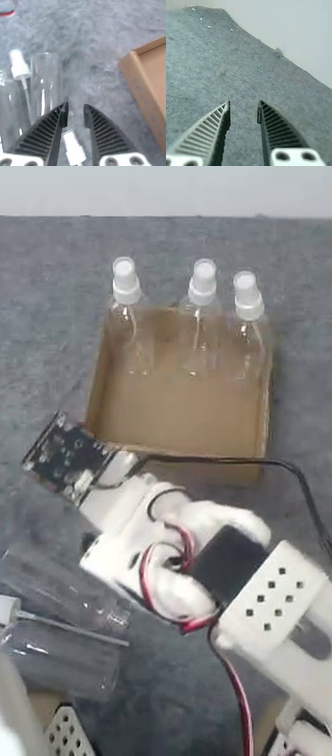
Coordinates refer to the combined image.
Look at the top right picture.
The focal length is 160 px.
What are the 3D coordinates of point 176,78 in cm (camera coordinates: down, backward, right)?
(-0.8, -27.0, -12.3)

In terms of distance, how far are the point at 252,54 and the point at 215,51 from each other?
0.320 ft

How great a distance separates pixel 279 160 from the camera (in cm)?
7.4

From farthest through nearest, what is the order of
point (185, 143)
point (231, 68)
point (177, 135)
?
point (231, 68), point (177, 135), point (185, 143)

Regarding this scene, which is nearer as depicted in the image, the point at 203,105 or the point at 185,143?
the point at 185,143

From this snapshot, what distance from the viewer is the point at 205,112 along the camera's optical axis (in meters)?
0.24

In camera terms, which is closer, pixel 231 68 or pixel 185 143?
pixel 185 143

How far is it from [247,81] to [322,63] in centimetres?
22.1

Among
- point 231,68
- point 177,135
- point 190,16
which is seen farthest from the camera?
point 190,16

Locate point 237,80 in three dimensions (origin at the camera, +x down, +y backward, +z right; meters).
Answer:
(-0.006, -0.320, -0.023)

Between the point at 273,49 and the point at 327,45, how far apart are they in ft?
0.47

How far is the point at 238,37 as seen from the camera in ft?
1.47

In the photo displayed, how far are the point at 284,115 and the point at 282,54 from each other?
0.22 m

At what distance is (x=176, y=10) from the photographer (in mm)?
437

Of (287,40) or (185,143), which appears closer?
(185,143)

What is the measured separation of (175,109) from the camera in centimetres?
23.0

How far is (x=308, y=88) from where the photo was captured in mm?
384

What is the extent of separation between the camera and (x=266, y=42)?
1.559ft

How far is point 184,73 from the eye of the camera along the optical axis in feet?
0.93

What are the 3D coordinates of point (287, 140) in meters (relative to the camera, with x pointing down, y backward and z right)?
(0.032, -0.088, 0.021)

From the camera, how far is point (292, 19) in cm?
41.5

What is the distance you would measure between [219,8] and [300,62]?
0.31 meters

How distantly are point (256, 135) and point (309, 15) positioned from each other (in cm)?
31.4
